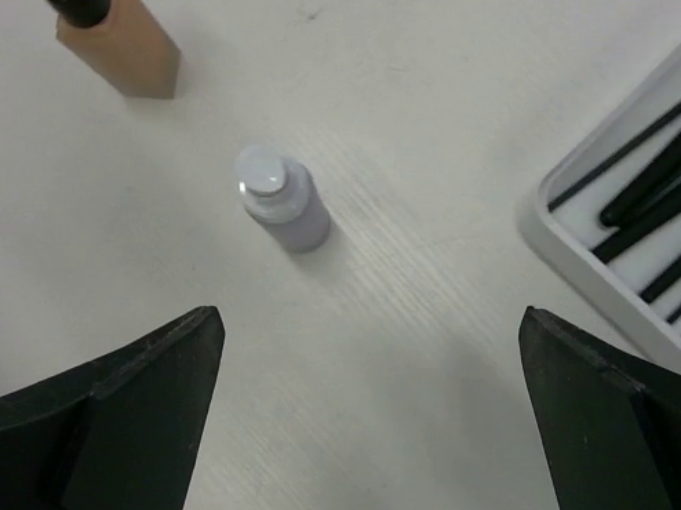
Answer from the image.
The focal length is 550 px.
1. From the viewpoint of someone facing the lens, which side is the white bottle at pixel (283,211) on when compared to the tan bottle at pixel (119,42), left or right?
A. left
B. right
A.
2. Would turning the camera to the right make the tan bottle at pixel (119,42) drift toward the edge of the frame?
A. no
B. yes
B.
3. Suppose another picture is butted against this photo's left edge. Is the tray at pixel (590,266) nearer that shared border than the opposite edge?
A. no
B. yes
A.
